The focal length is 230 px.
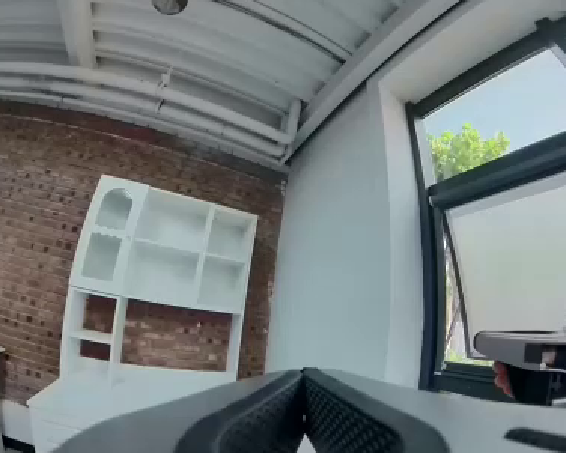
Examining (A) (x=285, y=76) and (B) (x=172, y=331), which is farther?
(A) (x=285, y=76)

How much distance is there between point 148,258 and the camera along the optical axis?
1341 millimetres

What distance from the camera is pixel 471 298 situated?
2.646 ft

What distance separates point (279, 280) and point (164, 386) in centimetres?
104.7

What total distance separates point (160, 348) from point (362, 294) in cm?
131.5

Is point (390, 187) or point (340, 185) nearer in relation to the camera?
point (390, 187)

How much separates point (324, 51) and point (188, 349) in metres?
2.216

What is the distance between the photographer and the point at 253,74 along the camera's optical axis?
1556mm

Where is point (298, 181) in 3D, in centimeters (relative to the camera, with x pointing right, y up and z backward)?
(12.6, 37.0, -183.9)

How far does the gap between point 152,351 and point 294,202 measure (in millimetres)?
1486

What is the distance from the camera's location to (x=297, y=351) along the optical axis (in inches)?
47.14

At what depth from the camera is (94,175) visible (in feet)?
4.512

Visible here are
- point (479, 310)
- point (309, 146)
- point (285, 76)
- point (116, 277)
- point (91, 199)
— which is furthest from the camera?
point (309, 146)

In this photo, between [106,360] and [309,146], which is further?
[309,146]

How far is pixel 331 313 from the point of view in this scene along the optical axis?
1.025 metres

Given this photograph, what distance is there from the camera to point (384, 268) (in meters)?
0.820

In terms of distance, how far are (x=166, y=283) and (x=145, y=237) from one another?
333 millimetres

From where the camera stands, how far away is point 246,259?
1.416 metres

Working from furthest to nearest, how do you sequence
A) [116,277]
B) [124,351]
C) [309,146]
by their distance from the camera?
[309,146], [124,351], [116,277]

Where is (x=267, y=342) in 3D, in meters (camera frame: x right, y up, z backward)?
(-0.129, -0.881, -1.590)

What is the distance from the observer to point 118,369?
0.988 m

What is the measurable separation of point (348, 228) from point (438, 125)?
2.767ft

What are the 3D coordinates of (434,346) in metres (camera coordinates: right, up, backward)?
(0.620, -0.483, -0.735)
